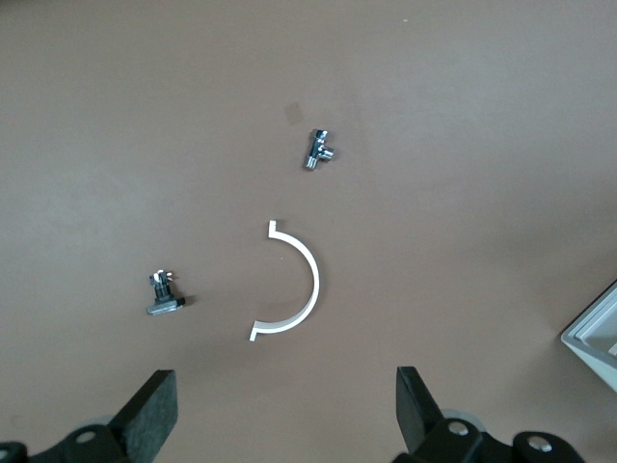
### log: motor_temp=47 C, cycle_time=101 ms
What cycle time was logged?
101 ms

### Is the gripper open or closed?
It's open.

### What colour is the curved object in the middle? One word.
White

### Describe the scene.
A plain grey-brown surface holds a white curved piece and two small shiny metal fittings. Two black gripper fingers reach in from the bottom edge. Part of a pale, tray-like object shows at the right edge.

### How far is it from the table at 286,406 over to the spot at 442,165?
Approximately 47.2 cm.

